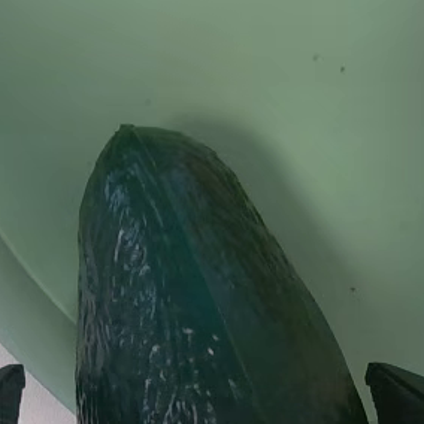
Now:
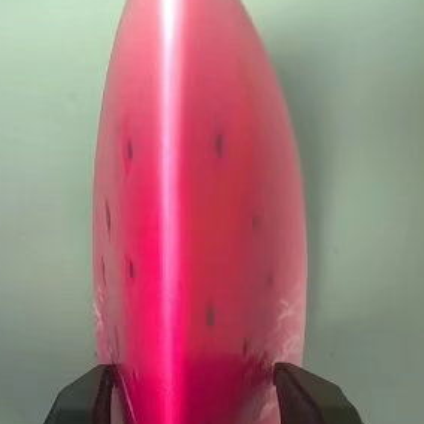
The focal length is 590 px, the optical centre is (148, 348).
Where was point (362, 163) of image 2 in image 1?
out of view
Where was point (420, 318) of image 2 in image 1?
out of view
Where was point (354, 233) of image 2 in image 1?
out of view
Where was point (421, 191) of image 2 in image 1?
out of view
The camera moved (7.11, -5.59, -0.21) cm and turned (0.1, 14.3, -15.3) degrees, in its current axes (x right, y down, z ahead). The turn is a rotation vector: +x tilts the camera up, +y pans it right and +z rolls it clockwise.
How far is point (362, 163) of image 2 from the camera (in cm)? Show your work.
Same point in image 1: out of view, so can't triangulate
Depth: about 14.4 cm
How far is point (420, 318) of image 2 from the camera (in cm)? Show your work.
Same point in image 1: out of view, so can't triangulate
Depth: about 15.8 cm
